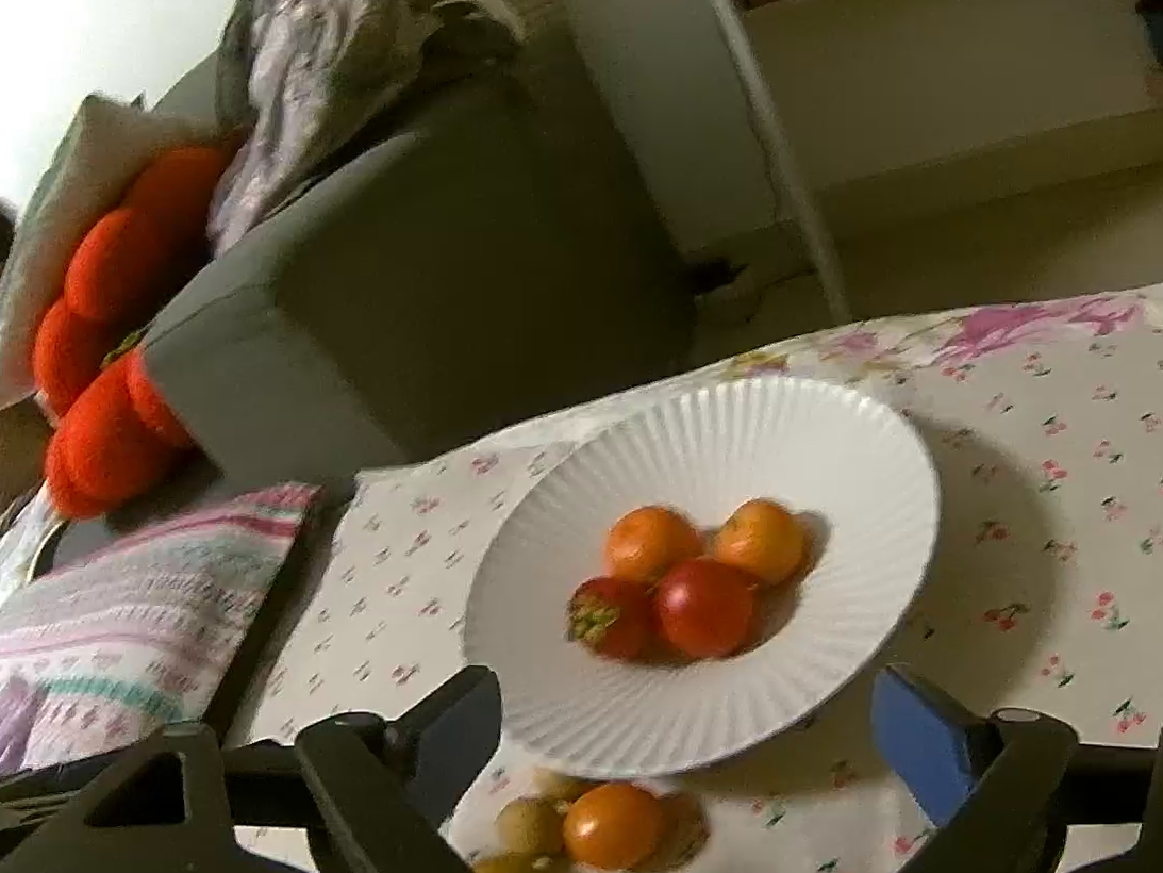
In a vertically flipped version of this photo, is the orange fruit at (760, 542) on the left or right?
Right
As a diptych made by cutting this image in two, which panel shows the part of the patterned cushion at (121, 643), left or right?
Left
Suppose a sheet of paper hides the photo's right half. Would most of the patterned cushion at (121, 643) be hidden?
No
With x increasing rightward, is the step dx from the orange fruit at (760, 542) to the image centre positive?
No
